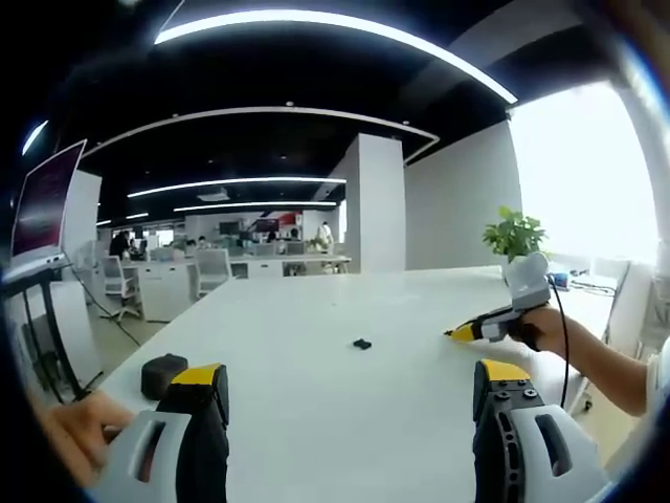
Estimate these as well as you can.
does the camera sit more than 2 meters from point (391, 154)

Yes.

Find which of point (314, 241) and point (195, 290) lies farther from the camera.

Point (314, 241).

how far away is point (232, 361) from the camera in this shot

0.30 meters.

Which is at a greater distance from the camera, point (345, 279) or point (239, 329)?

Point (345, 279).

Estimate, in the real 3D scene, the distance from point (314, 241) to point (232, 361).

4.97 meters.

